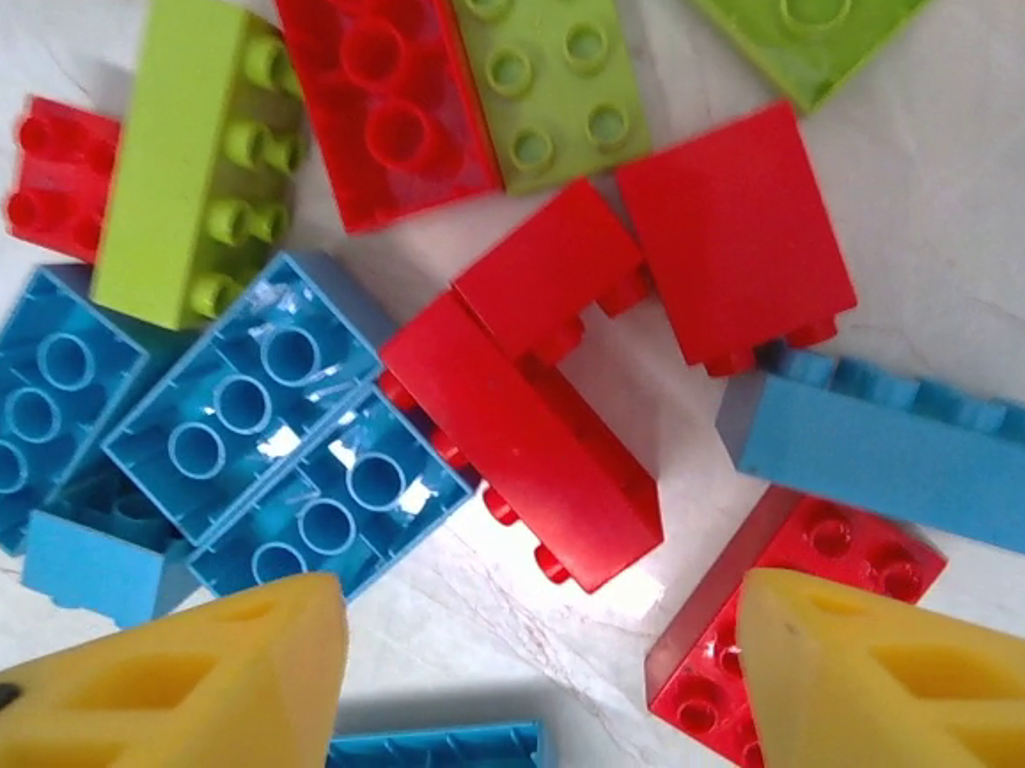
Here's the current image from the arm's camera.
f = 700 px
Which way should the olive-green lego near (x=211, y=151) slide to get farther from the centre of the photo, right or left? left
Which side edge of the frame is the blue brick near (x=272, y=373) farthest from: left or right? right
